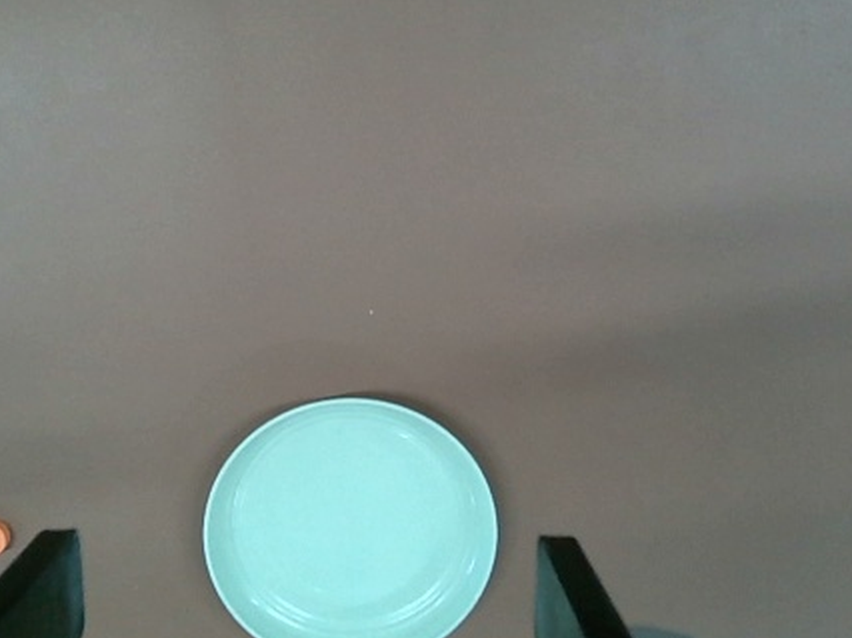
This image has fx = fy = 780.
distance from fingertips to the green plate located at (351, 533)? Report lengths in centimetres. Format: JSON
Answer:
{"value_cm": 40.0}
